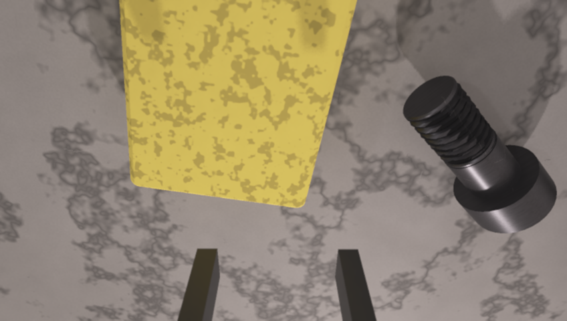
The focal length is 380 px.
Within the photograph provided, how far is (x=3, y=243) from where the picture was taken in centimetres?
18.4

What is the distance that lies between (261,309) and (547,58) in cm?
17.7

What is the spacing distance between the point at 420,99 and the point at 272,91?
51mm

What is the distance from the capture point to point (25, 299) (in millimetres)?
207

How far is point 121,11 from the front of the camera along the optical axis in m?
0.100

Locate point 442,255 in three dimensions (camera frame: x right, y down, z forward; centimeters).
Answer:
(7.9, 4.7, 18.6)

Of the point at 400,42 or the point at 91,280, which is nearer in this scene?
the point at 400,42

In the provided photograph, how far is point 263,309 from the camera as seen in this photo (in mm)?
210

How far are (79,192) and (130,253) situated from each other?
40 millimetres

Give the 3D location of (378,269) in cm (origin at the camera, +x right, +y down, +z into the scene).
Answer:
(4.9, 5.6, 19.2)

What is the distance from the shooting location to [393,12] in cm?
12.5

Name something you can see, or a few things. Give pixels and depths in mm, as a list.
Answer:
- bolt (481, 159): 126 mm
- sponge (230, 93): 111 mm

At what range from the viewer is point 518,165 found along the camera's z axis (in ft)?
0.439

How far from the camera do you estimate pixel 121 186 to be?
164 millimetres

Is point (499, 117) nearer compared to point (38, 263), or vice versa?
point (499, 117)

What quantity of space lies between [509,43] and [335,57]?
0.069m

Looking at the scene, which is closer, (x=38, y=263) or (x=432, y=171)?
(x=432, y=171)

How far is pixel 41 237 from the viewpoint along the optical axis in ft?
0.595
